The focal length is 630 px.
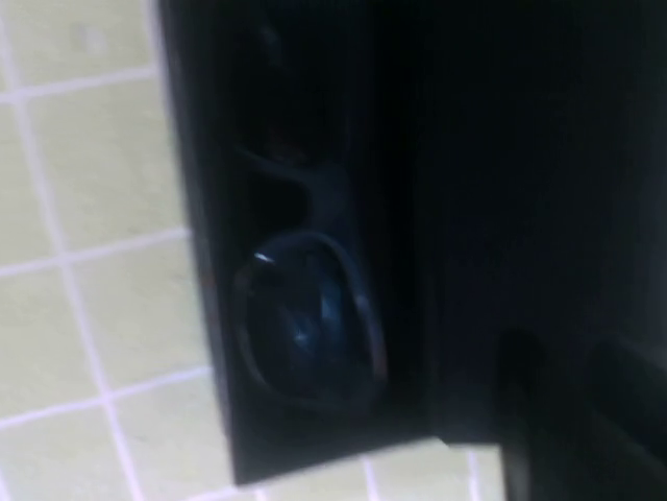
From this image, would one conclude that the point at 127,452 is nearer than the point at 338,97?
No

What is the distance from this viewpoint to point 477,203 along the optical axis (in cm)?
16.7

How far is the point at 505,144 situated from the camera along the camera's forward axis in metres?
0.16

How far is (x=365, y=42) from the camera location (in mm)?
162

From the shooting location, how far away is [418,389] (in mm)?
190

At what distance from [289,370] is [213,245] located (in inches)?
1.66

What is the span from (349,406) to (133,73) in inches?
4.44

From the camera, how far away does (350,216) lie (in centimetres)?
17.4

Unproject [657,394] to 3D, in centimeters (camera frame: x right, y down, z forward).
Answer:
(5.6, 2.2, 10.9)

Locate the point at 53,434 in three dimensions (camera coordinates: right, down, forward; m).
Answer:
(-0.087, 0.054, 0.200)

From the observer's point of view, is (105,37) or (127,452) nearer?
(105,37)

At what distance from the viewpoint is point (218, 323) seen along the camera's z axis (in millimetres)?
175

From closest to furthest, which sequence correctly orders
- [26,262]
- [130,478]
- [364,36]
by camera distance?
[364,36] → [26,262] → [130,478]

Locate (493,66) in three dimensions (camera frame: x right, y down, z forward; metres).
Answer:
(0.040, -0.048, 0.156)

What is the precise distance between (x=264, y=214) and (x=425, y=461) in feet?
0.43

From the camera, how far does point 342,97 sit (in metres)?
0.17

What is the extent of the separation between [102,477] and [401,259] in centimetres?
12.2

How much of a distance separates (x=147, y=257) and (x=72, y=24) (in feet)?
0.22

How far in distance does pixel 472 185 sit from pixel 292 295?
0.06 meters

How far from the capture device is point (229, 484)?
218 millimetres

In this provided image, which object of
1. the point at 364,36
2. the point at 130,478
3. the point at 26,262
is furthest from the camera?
the point at 130,478

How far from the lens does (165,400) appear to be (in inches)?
8.09

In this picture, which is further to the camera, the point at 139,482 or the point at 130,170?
the point at 139,482
